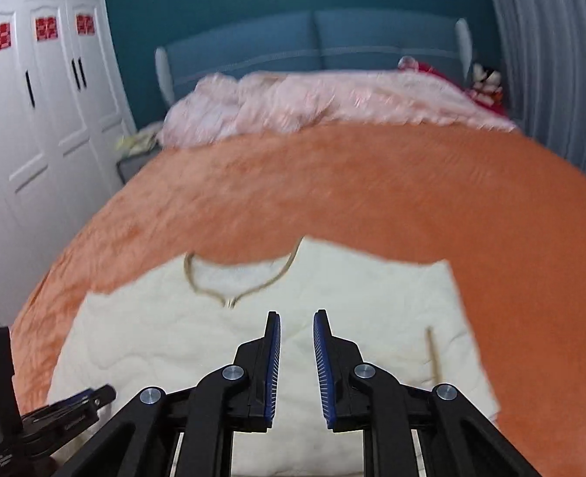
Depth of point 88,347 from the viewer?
265 millimetres from the camera.

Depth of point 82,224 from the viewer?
1194 millimetres from the camera.

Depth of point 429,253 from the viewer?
364 millimetres from the camera.

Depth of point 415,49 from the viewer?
1178 millimetres from the camera.

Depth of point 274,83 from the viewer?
1144 millimetres from the camera.

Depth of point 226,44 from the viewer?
1233 millimetres from the camera.

